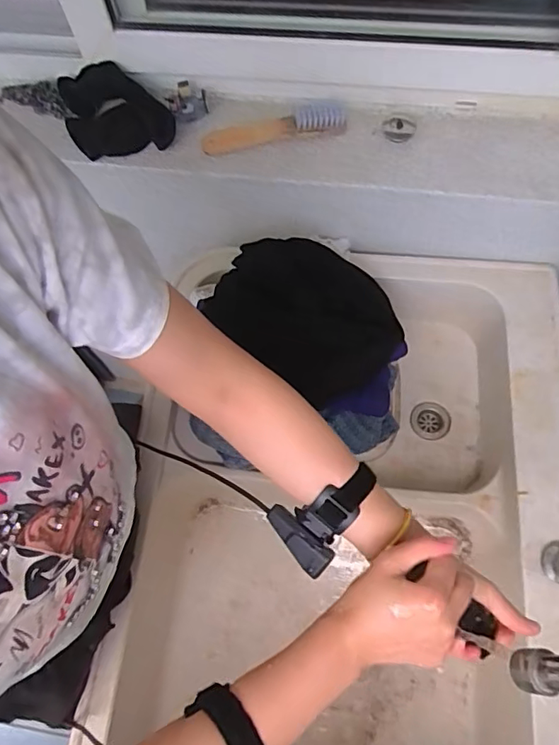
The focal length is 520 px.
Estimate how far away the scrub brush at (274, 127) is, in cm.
73.2
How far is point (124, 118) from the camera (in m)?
0.715
